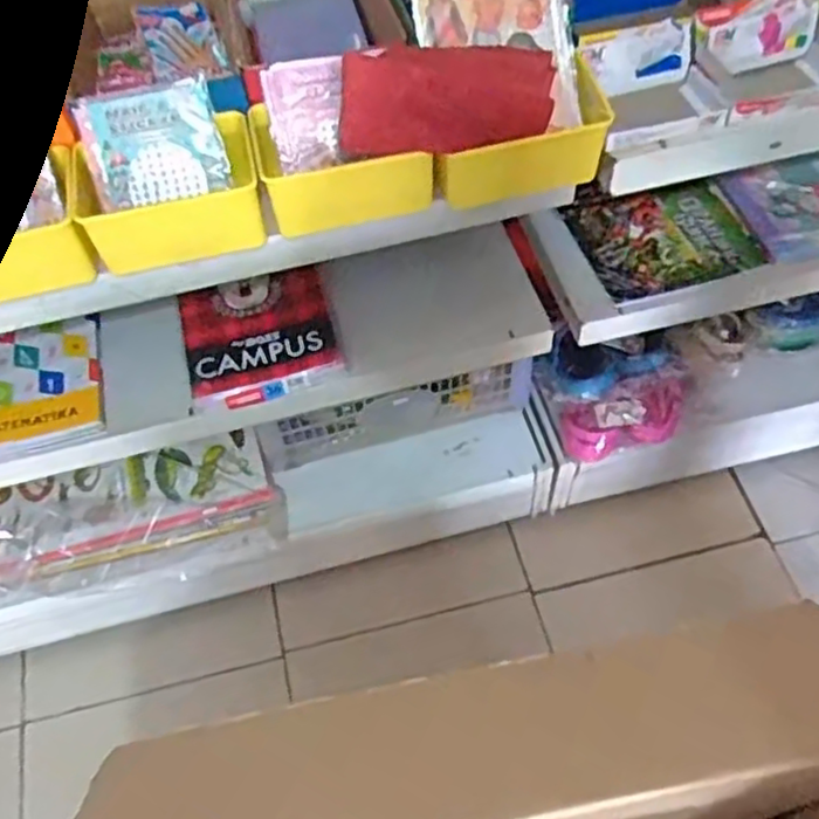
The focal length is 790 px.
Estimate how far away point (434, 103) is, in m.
0.67
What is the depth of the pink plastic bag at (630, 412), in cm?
111.8
